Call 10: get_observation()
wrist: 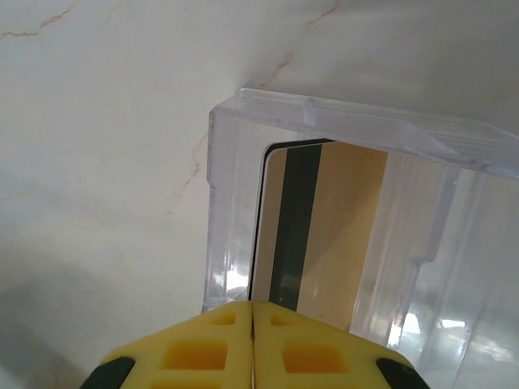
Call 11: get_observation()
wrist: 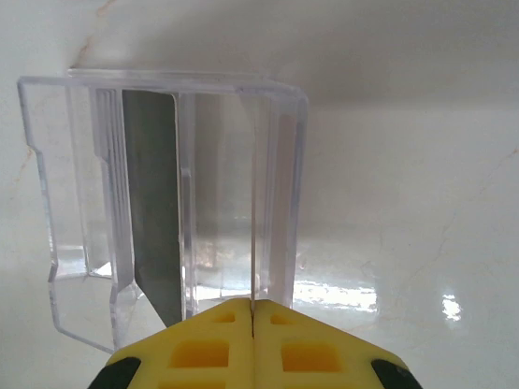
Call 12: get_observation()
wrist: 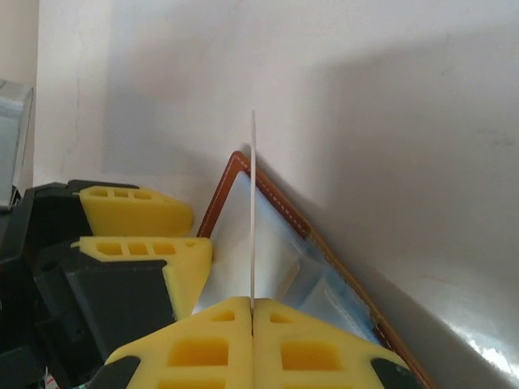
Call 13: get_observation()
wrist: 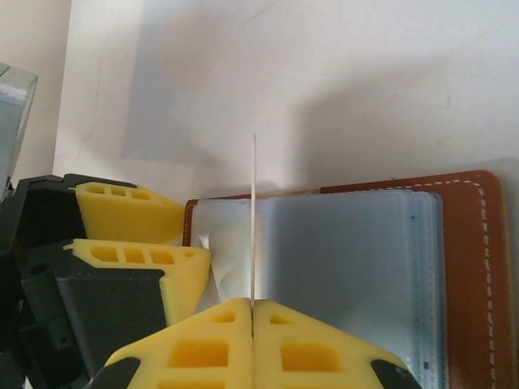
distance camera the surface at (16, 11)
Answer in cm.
50.6
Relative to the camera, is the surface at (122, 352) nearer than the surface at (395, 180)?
Yes.
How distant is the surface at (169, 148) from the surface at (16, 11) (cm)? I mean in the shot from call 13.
45.8
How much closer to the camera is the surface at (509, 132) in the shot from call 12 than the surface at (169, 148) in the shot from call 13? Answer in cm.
13.6
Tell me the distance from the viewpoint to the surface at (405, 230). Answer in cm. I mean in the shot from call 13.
10.1
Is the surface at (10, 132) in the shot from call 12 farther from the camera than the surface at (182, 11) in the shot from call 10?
No.
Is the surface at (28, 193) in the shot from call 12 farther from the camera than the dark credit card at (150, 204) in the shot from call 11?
Yes.
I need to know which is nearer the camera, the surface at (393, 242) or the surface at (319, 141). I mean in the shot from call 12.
surface at (393, 242)
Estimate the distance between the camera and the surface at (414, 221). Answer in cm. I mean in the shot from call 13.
10.0
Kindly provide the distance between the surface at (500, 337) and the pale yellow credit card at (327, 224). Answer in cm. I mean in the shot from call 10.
7.8
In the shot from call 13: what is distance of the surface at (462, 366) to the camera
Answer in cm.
9.4
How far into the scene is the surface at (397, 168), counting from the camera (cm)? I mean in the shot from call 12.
12.5
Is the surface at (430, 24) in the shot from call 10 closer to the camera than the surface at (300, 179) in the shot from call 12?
Yes.
